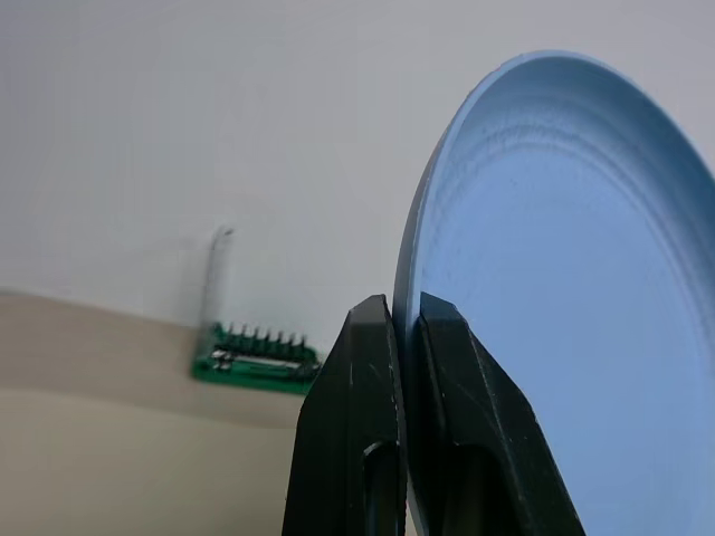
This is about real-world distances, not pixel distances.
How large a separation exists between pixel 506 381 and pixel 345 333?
0.089 feet

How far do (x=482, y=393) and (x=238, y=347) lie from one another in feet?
1.712

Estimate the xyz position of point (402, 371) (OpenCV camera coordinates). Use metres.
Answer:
(0.008, 0.018, 0.081)

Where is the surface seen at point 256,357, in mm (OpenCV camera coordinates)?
(-124, 106, 545)

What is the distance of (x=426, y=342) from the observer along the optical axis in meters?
0.074

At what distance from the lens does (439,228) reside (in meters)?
0.123

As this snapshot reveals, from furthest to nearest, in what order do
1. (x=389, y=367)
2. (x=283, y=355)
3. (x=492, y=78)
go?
(x=283, y=355) > (x=492, y=78) > (x=389, y=367)

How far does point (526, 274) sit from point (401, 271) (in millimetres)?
73

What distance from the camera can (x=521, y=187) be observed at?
5.78 inches

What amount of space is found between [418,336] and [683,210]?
0.588ft

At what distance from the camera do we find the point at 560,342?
14.6cm

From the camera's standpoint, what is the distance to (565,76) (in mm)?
149

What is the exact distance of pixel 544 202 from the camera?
0.501ft

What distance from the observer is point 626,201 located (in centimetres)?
18.0

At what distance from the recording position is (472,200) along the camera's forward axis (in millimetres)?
134

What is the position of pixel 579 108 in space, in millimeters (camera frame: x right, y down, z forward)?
(82, -60, 160)

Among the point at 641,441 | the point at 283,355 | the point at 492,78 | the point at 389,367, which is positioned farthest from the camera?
the point at 283,355

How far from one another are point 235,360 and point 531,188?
447 millimetres

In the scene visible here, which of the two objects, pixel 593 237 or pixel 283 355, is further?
pixel 283 355

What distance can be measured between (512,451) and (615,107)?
6.21 inches

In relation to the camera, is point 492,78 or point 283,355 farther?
point 283,355

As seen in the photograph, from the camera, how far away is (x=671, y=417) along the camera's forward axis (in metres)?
0.174

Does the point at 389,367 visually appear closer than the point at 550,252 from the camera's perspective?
Yes
